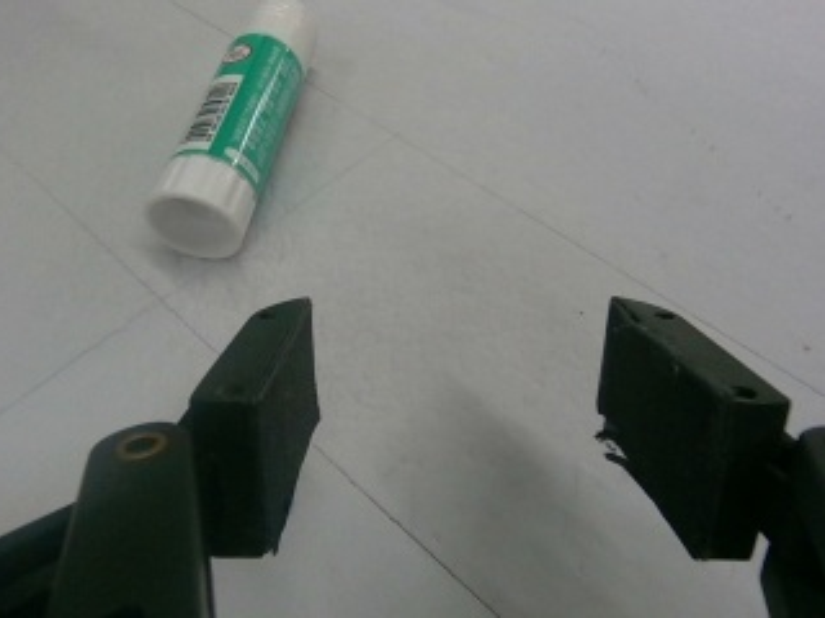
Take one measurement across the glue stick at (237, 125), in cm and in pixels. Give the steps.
True size: about 2.2 cm
Edge pixels: (199, 110), (278, 142)
Size in pixels = sqrt((278 - 199)^2 + (142 - 110)^2) = 85 px
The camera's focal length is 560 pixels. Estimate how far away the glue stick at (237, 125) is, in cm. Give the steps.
Distance from the camera = focal length * true size / size in pixels = 560 * 2.2 / 85 = 14.5 cm
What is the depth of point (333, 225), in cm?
16.4
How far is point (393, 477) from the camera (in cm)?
12.4
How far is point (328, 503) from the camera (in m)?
0.121
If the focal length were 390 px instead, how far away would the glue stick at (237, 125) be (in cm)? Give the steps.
Distance from the camera = focal length * true size / size in pixels = 390 * 2.2 / 85 = 10.1 cm
